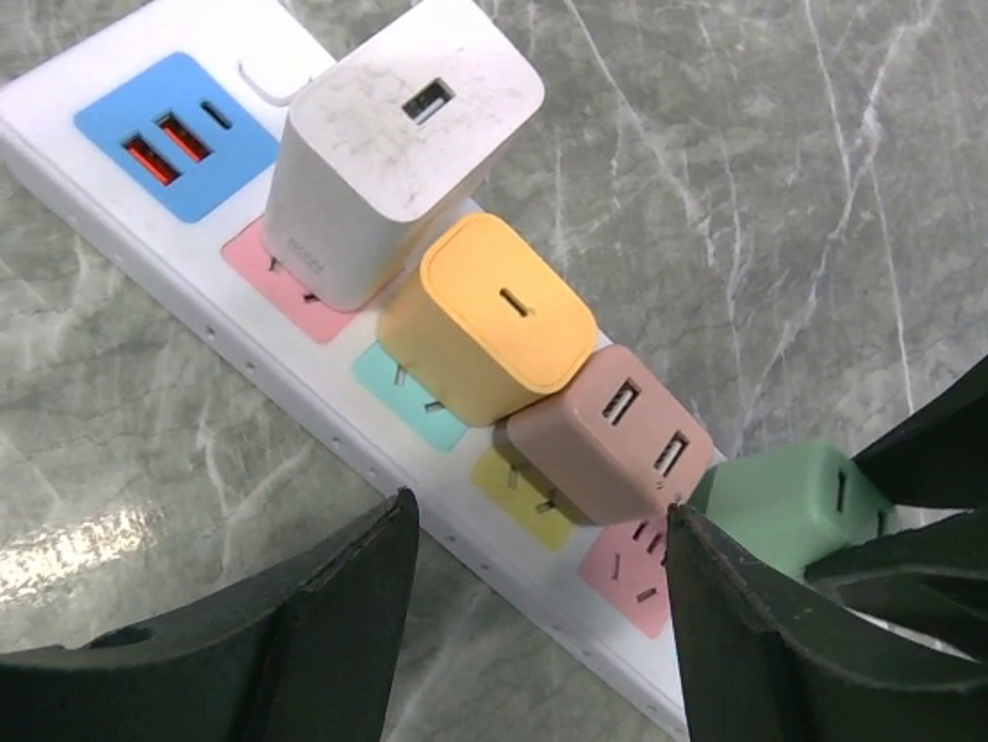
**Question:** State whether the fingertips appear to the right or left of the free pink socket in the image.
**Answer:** left

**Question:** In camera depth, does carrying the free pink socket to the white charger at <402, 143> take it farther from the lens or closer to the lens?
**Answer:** closer

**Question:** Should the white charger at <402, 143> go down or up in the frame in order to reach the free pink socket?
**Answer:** down

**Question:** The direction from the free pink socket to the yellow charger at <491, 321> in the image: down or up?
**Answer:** up

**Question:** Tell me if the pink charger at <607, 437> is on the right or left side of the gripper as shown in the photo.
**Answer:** right

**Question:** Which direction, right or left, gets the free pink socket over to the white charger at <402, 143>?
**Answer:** left

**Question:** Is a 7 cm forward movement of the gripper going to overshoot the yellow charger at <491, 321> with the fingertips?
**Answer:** yes

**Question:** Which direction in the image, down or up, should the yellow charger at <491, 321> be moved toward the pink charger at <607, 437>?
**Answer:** down

